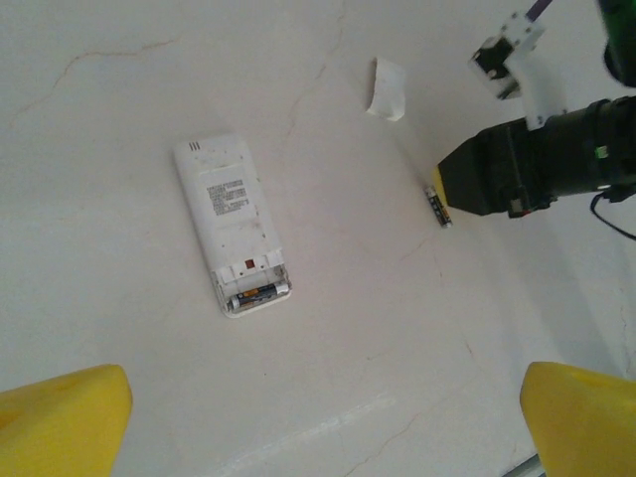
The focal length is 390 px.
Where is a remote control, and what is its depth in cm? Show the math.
Pixel: (230, 224)
Endpoints: (207, 138), (260, 308)
Span in the image = √((260 − 207)² + (308 − 138)²) = 178 px
Real span ≈ 12.8 cm
Depth = focal length × real span ÷ span in the image = 390 × 12.8 ÷ 178 = 28.0 cm
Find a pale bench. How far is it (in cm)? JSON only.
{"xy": [98, 89], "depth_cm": 26.8}
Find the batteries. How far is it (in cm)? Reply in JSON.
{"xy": [255, 293], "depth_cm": 27.9}
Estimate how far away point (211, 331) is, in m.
0.28
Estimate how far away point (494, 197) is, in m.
0.29
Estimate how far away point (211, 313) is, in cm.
27.7
